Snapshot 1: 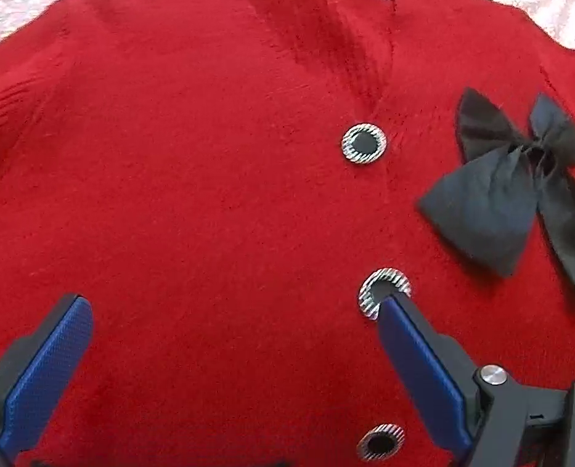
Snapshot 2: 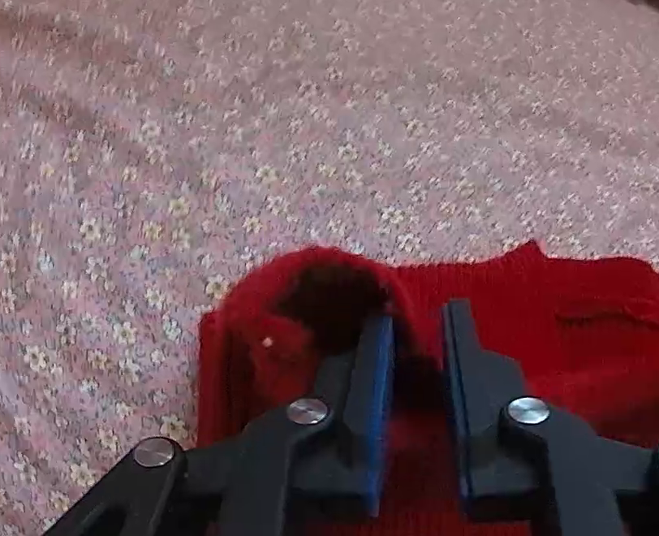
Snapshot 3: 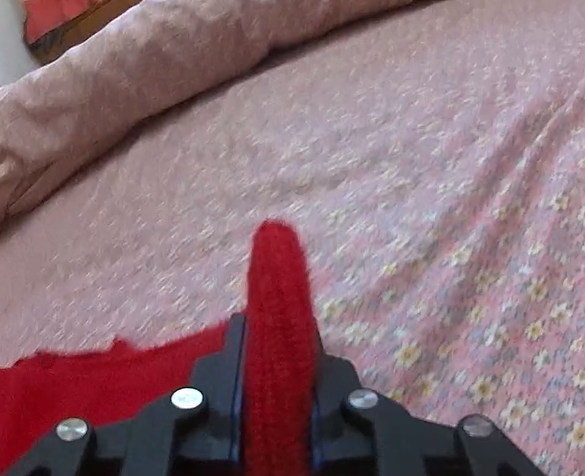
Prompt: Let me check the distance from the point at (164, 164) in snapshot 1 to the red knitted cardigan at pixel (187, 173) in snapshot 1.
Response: 0.5 in

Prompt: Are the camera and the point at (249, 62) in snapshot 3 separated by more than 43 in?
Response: No

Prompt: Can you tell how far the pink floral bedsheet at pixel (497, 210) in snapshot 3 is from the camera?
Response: 6.9 in

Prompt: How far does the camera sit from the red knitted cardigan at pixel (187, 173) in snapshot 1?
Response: 6.7 in

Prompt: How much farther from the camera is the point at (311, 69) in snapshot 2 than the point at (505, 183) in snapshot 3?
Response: 4.2 in

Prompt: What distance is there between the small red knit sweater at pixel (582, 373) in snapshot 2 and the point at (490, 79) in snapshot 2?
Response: 8.4 in

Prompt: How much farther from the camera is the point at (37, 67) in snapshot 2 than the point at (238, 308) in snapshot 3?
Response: 1.5 in

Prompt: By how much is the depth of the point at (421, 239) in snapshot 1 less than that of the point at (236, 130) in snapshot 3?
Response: 7.8 in

